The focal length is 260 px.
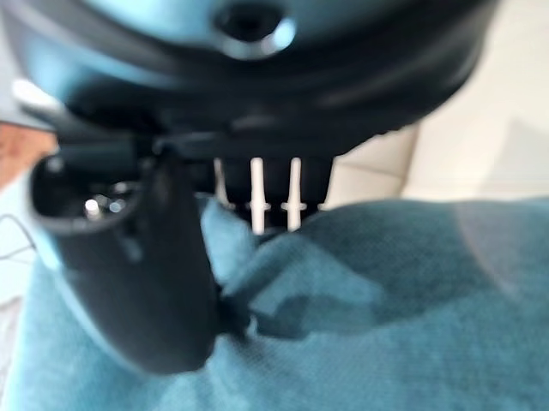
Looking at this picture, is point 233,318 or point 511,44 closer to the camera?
point 233,318

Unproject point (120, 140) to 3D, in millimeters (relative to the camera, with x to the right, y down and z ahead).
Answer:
(-33, -16, 56)

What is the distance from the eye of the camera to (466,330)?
0.264 feet

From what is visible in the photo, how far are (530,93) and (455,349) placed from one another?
1.436 ft

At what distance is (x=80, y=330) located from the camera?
0.10 metres

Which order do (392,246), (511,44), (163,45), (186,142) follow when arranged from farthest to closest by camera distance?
1. (511,44)
2. (392,246)
3. (186,142)
4. (163,45)

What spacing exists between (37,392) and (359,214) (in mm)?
133

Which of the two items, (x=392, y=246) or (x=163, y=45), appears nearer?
(x=163, y=45)

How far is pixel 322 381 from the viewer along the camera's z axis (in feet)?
0.27

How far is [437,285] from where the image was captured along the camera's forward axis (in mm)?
87

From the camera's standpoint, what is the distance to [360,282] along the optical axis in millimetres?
91

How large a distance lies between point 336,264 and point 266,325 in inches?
1.31

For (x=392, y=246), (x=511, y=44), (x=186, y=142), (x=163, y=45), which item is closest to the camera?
(x=163, y=45)

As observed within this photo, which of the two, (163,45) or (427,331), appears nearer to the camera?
(163,45)

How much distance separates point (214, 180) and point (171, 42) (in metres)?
0.07

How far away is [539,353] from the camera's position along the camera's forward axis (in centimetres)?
7.5

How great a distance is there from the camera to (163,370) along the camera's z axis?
81mm

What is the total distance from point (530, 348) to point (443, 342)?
25 millimetres

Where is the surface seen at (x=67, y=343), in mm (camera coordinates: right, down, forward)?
(-75, 47, 94)

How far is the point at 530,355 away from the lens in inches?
2.95

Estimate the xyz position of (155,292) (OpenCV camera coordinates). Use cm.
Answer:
(-3.0, 2.0, 6.5)

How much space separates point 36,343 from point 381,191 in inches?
22.79

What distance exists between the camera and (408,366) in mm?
79
